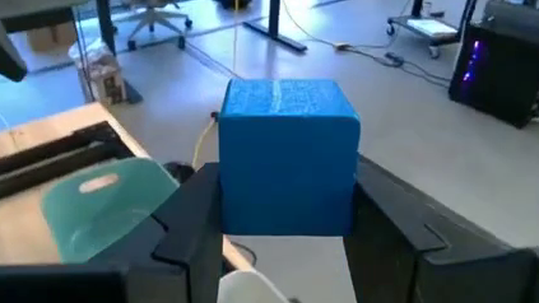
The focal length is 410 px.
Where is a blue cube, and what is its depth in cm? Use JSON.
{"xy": [288, 119], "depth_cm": 8.7}
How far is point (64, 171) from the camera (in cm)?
62.0
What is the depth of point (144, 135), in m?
2.244
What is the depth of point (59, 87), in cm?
265.3
